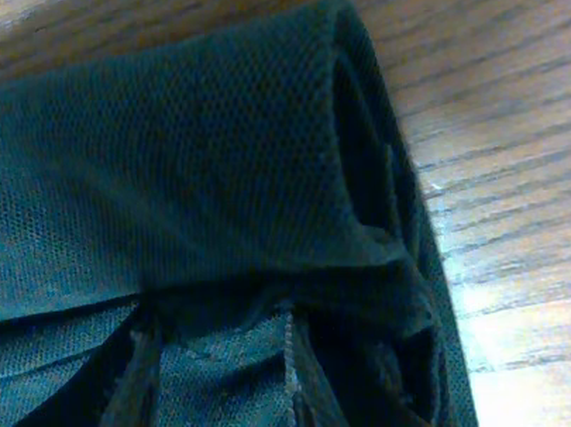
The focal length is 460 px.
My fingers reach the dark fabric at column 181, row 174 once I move 0.3 inches to the left, 1.5 inches up and 0.1 inches back.
